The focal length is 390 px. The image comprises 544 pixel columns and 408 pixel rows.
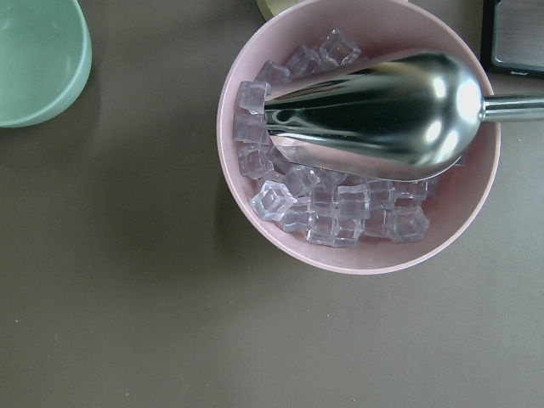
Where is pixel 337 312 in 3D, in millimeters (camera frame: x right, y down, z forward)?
(58, 99, 355)

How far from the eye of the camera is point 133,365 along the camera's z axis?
1.124 feet

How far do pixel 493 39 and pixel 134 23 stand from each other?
1.101ft

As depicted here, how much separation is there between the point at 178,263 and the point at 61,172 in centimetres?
13.2

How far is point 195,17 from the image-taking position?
36.6 cm

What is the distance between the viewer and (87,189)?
351 millimetres

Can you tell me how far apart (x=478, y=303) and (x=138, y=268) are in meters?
0.310

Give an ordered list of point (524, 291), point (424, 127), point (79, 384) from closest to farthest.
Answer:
point (424, 127), point (79, 384), point (524, 291)

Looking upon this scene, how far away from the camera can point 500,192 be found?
370 mm

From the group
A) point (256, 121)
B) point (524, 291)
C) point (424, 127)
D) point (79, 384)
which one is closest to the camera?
point (424, 127)

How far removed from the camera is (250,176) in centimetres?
30.3

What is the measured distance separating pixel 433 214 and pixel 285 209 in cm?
11.5

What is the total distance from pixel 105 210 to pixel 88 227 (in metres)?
0.021

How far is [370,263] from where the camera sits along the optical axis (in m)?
0.278

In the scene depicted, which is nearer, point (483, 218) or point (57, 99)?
point (57, 99)

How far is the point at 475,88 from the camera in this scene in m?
0.254

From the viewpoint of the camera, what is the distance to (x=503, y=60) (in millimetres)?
370

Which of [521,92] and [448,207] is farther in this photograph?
[521,92]

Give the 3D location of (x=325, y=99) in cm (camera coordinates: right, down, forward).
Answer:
(3.6, -7.1, 26.9)

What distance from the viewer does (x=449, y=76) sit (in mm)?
254

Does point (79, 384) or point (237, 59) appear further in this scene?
point (79, 384)

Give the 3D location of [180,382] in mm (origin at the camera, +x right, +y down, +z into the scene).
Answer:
(-81, 158, 344)

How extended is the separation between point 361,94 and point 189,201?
0.581 ft
